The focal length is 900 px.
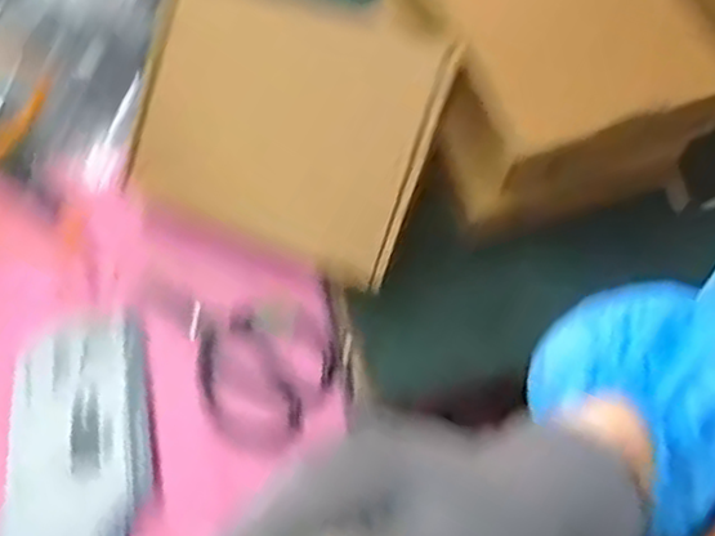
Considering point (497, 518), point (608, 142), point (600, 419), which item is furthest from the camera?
point (608, 142)

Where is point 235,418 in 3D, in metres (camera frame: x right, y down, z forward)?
(-0.091, 0.109, 0.648)

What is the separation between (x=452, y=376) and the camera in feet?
2.28

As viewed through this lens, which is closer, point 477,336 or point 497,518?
point 497,518

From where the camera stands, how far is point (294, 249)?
67.0cm

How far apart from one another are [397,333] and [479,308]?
0.06m

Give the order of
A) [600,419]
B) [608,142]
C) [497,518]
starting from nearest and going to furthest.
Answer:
[497,518] < [600,419] < [608,142]

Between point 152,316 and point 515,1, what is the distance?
0.39 meters

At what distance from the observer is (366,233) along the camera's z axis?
2.181ft

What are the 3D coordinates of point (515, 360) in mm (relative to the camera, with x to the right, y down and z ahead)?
(115, 68, 687)

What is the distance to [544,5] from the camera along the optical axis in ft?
2.47

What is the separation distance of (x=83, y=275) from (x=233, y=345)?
0.13 meters

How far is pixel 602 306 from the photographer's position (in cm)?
39.2

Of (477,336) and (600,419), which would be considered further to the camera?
(477,336)

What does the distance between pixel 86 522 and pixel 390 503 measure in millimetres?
380

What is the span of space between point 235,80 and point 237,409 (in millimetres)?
240

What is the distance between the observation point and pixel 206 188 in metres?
0.67

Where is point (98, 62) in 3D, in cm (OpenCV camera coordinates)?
(-21.7, -17.1, 72.7)

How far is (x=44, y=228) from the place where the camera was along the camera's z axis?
2.290 ft

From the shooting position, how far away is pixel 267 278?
0.67m

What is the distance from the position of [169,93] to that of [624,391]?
42.6 cm

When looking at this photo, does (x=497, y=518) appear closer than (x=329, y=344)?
Yes

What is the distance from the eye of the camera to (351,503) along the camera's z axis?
0.886 feet
